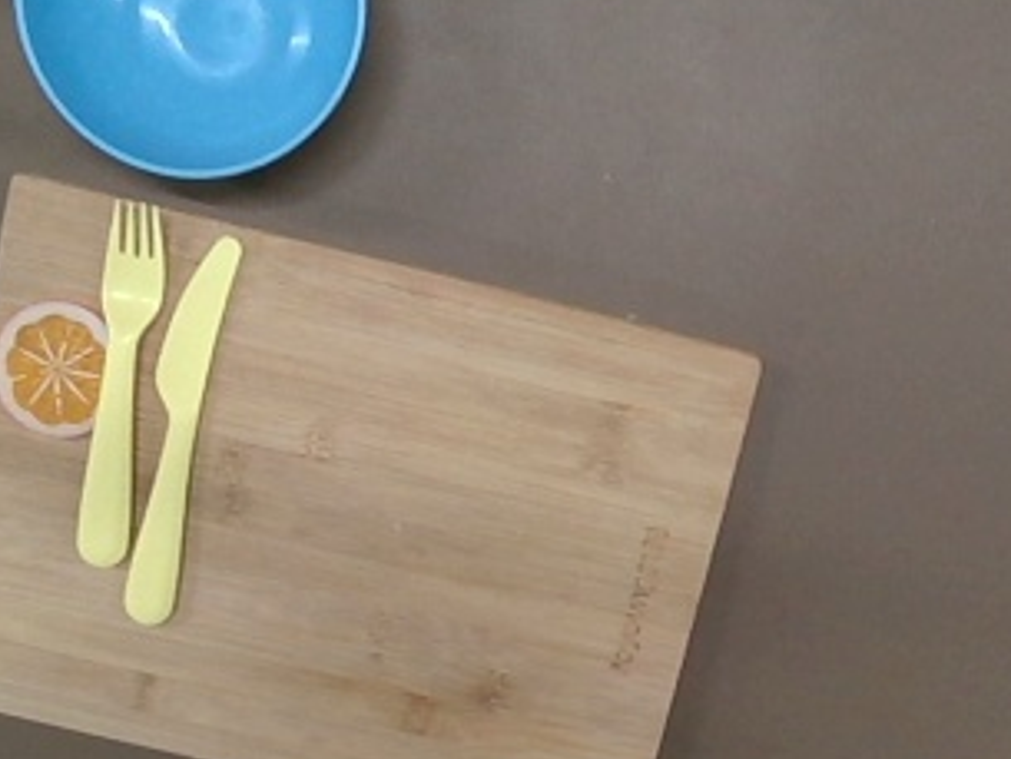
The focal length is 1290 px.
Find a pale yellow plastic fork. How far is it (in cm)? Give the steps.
Location: (130, 290)
Endpoints: (104, 566), (142, 203)
Size in pixels = sqrt((142 - 104)^2 + (566 - 203)^2) = 365 px
Real size ≈ 15.8 cm
Depth = focal length * real size / size in pixels = 1290 * 15.8 / 365 = 55.8 cm
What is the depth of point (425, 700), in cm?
57.9
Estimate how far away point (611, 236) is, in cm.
56.1
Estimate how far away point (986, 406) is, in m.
0.577
